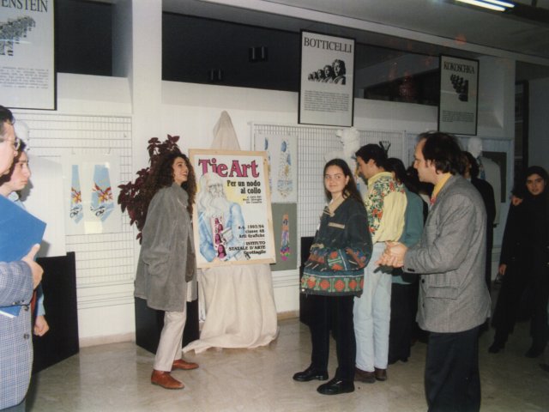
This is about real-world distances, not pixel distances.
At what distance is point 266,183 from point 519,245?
7.40 ft

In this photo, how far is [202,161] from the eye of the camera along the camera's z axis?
4301 mm

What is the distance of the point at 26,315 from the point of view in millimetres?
1698

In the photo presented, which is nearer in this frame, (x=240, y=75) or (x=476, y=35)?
(x=476, y=35)

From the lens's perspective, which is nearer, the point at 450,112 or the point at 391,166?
the point at 391,166

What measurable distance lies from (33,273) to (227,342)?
2.73 m

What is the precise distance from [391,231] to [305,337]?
1614 mm

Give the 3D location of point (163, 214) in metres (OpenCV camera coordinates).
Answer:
(-0.74, 0.05, 3.28)

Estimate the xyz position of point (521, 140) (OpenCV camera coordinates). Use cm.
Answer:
(425, -113, 845)

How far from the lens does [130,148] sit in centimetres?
440

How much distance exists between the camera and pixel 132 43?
4344mm

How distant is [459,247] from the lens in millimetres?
2227

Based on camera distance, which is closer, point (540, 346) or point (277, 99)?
point (540, 346)

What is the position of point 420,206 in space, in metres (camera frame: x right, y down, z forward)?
(1.14, 0.00, 3.83)

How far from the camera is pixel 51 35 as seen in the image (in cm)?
404

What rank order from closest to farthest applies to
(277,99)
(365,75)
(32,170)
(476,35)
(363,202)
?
1. (363,202)
2. (32,170)
3. (277,99)
4. (476,35)
5. (365,75)

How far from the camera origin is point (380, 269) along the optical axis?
136 inches

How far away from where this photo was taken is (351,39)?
543 cm

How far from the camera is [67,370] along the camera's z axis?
3736mm

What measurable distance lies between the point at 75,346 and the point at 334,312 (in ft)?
7.14

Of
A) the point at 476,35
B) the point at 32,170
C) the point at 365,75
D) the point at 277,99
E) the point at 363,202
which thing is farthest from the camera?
the point at 365,75

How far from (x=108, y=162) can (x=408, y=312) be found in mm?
2841

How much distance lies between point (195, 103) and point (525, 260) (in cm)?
326
